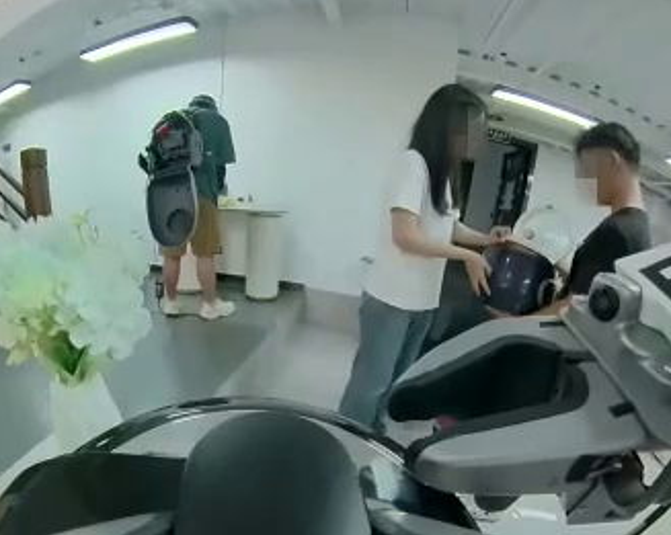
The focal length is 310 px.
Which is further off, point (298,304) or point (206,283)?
point (298,304)

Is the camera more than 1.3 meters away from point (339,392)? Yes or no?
yes

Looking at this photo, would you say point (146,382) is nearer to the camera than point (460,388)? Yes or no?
no

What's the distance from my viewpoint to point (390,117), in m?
2.72

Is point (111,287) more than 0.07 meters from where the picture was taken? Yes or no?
yes

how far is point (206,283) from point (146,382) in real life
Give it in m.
0.89

